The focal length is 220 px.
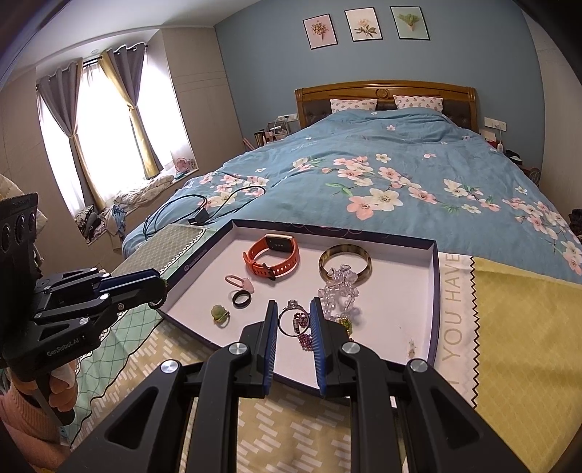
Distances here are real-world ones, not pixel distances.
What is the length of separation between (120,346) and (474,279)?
1.468 feet

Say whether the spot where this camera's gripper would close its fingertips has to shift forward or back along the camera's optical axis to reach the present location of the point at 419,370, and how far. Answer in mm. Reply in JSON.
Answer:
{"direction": "back", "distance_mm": 67}

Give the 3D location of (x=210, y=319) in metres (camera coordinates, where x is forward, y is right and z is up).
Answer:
(0.235, -0.093, -0.077)

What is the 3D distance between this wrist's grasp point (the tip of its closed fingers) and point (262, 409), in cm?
9.8

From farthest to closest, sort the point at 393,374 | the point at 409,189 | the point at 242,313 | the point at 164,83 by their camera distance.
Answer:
the point at 164,83, the point at 409,189, the point at 242,313, the point at 393,374

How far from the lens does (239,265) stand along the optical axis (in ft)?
0.995

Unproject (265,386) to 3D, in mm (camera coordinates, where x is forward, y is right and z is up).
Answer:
(67, -9, -47)

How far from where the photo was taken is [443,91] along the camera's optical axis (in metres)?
1.212

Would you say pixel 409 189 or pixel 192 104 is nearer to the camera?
pixel 409 189

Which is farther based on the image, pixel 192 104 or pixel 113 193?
pixel 192 104

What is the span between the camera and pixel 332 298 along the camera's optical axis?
0.225m

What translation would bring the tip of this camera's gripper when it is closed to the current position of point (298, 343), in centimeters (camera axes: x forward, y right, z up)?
(6.5, 0.5, -4.7)

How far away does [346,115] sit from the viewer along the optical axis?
1590mm

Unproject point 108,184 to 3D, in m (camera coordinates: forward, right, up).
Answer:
(1.678, -1.941, 0.712)

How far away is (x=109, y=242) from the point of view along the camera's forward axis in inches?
59.50

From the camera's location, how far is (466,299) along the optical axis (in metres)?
0.181

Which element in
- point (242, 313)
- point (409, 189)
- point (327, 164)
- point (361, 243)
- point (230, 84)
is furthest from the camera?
point (230, 84)

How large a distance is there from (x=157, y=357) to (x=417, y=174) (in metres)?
0.850

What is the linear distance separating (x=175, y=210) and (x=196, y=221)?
7.58 inches

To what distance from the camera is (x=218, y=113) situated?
2251 millimetres

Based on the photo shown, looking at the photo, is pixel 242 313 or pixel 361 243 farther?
pixel 361 243

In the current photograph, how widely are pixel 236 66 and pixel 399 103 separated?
6.576 feet

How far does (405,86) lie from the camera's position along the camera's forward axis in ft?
4.518

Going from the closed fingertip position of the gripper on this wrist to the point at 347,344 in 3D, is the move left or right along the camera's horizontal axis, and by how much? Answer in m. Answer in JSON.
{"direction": "right", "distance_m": 0.021}

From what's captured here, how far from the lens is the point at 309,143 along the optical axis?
103.1 centimetres

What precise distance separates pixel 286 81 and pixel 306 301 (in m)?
2.574

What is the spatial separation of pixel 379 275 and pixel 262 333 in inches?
7.19
